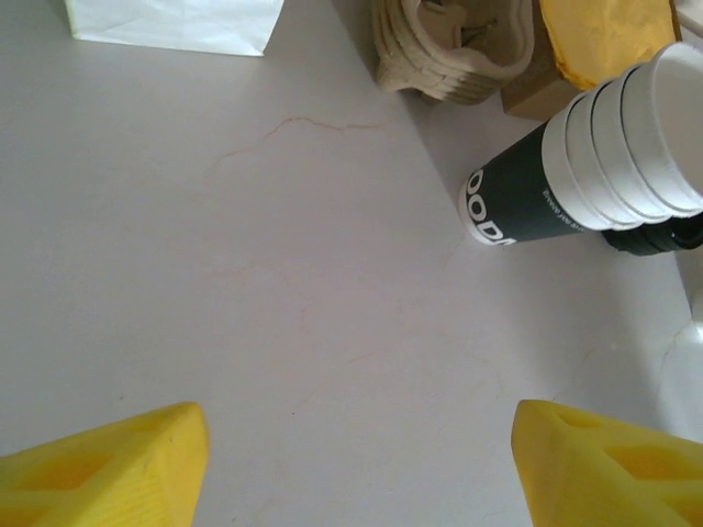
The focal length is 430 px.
Which of pixel (109, 489) and pixel (540, 457) is at the front, depth-wise? Pixel (109, 489).
Roughly how far is pixel (626, 365) from pixel (95, 161) in the actual scene? 459 millimeters.
how far between pixel (347, 369) and pixel (365, 310) 41 millimeters.
Tell me whether pixel (190, 247) is closer to the camera than pixel (626, 365). Yes.
I want to know how far pixel (365, 310) is from the camera. 292 millimeters.
From this vantage point, how far off is pixel (95, 161)? 235 millimeters.
distance camera pixel (347, 369) 279 millimeters.
Give an estimate of the distance between pixel (540, 457) and pixel (109, 489). 73 millimeters.
